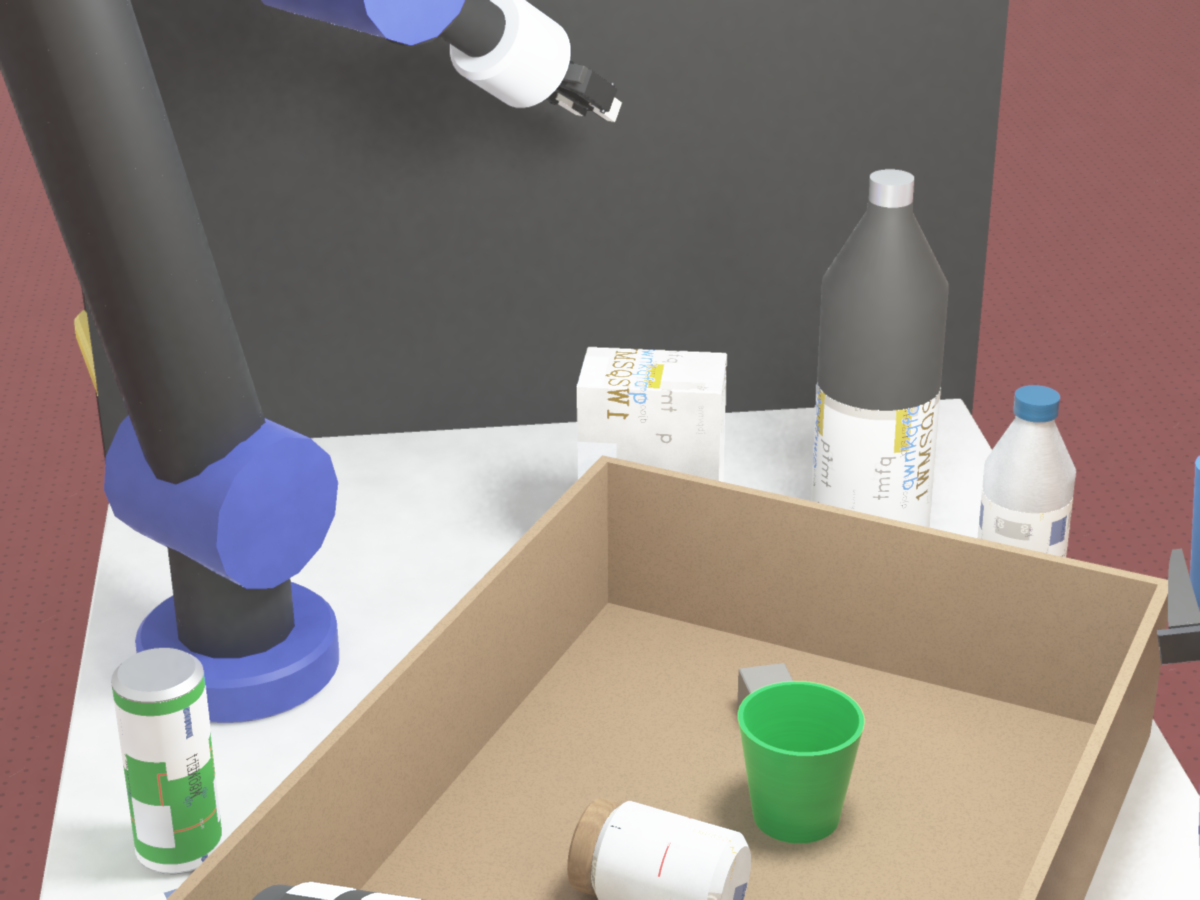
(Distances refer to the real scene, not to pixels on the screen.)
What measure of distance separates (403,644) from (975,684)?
0.400 m

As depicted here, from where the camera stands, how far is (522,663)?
139.8 centimetres

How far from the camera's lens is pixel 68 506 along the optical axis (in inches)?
120.28

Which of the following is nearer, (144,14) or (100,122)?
(100,122)

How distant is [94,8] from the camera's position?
114.0 cm

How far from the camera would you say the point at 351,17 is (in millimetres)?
1305

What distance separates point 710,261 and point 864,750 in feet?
1.667

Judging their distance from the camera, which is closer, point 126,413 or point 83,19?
point 83,19

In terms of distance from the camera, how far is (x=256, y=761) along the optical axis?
4.460 feet

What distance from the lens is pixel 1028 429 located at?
55.45 inches

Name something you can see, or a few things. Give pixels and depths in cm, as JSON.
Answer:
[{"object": "can", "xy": [167, 759], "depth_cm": 121.6}, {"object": "cup", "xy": [799, 780], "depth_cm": 124.5}]

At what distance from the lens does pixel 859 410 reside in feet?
4.782

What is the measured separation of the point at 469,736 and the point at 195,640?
0.205 m

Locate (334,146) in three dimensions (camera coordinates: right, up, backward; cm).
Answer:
(-20.8, 23.8, -163.3)

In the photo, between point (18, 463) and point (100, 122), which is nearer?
point (100, 122)

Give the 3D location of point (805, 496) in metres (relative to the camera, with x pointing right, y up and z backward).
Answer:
(0.164, -0.037, -1.661)

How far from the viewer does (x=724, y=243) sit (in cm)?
171.2

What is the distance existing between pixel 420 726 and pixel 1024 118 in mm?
3507
